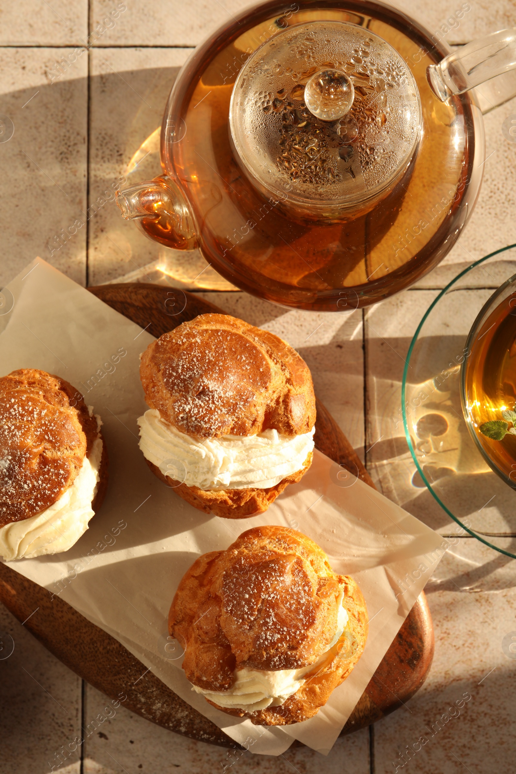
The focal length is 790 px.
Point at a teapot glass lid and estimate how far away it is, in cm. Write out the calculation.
Position in the image: (326, 115)
Opposite edges: (230, 114), (420, 117)
Size in the image = √((420 - 230)² + (117 - 114)²) = 190 px
Physical size ≈ 6.2 cm
Distance = focal length · physical size / size in the image = 790 · 6.2 / 190 = 25.8 cm
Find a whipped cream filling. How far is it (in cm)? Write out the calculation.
Position in the image: (223, 455)
Opposite edges: (141, 447), (303, 463)
Size in the image = √((303 - 141)² + (463 - 447)²) = 163 px
Physical size ≈ 6.3 cm
Distance = focal length · physical size / size in the image = 790 · 6.3 / 163 = 30.5 cm
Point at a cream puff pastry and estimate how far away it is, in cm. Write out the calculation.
Position in the image: (226, 415)
Opposite edges: (200, 316), (254, 512)
Size in the image = √((254 - 200)² + (512 - 316)²) = 203 px
Physical size ≈ 7.9 cm
Distance = focal length · physical size / size in the image = 790 · 7.9 / 203 = 30.7 cm
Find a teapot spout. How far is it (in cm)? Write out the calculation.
Position in the image: (160, 212)
Opposite edges: (129, 187), (198, 244)
Size in the image = √((198 - 129)² + (244 - 187)²) = 89 px
Physical size ≈ 3.3 cm
Distance = focal length · physical size / size in the image = 790 · 3.3 / 89 = 29.3 cm
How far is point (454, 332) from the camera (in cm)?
34.0
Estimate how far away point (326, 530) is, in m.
0.34
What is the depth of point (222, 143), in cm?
28.1
